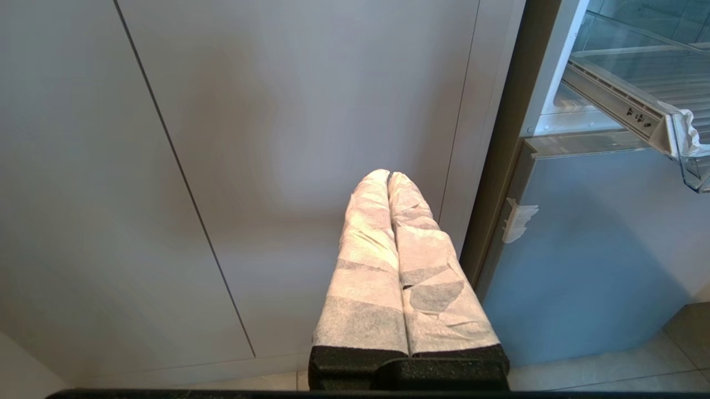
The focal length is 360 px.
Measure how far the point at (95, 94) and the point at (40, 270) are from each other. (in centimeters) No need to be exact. It's about 40 centimeters.
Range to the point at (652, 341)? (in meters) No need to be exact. The depth is 1.15 meters.
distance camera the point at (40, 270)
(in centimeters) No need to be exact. The point at (40, 270) sits about 66 centimeters away.
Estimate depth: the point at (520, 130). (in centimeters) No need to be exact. Roughly 60 centimeters.
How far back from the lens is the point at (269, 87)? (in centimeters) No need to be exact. Approximately 50 centimeters.
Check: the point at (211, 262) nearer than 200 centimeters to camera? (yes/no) yes
